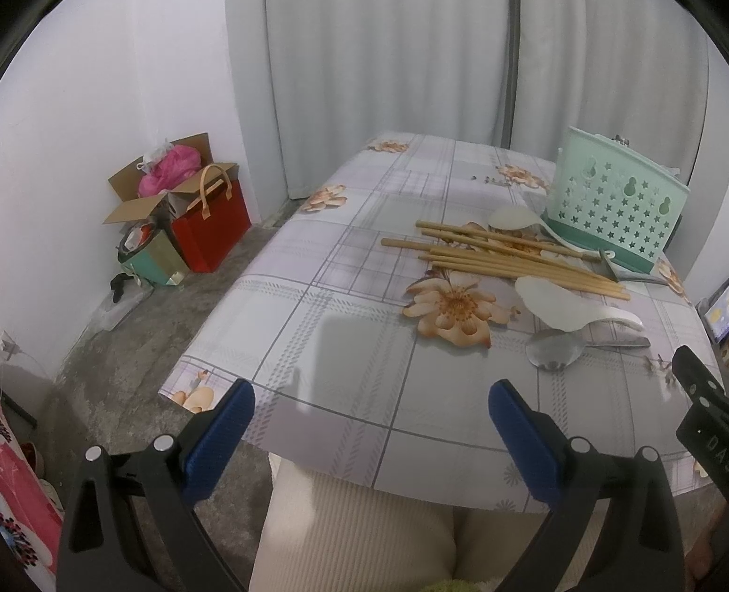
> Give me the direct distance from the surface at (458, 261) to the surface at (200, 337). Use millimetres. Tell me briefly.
approx 240 mm
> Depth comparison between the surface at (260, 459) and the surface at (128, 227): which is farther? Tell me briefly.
The surface at (128, 227) lies farther out.
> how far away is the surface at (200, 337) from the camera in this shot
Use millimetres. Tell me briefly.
Its depth is about 211 mm.
